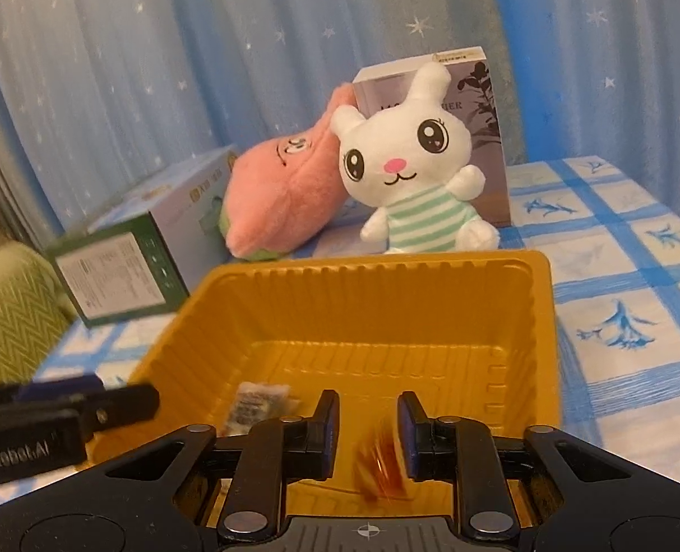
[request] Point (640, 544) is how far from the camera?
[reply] 3.9 cm
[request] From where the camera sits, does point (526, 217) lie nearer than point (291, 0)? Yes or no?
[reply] yes
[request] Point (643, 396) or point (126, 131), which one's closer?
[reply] point (643, 396)
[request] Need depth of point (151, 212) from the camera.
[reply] 41.1 cm
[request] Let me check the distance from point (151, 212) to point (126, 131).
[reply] 57.4 cm
